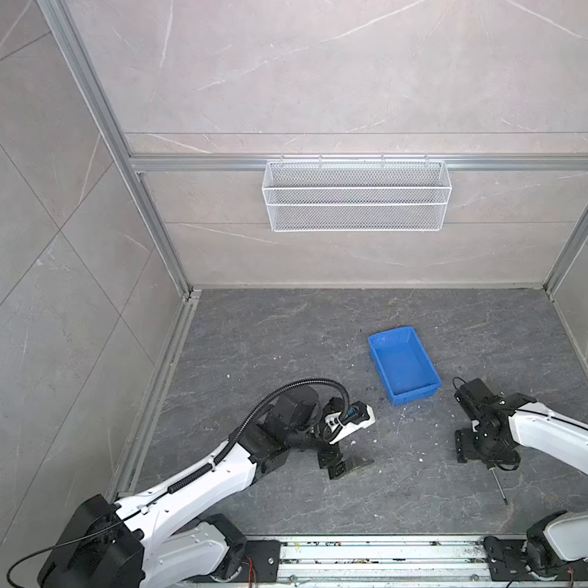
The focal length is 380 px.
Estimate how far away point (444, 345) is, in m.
1.097
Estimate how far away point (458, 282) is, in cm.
127.5
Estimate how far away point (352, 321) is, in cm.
115.1
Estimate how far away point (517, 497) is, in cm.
83.0
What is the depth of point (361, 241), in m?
1.136
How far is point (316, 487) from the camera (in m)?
0.845
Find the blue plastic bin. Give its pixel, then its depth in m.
(407, 372), 1.041 m
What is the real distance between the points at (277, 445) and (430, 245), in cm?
78.5
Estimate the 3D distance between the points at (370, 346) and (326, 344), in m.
0.142
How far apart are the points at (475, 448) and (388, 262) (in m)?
0.622
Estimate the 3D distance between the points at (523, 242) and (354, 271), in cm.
51.8
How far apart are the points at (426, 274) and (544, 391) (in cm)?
48.7
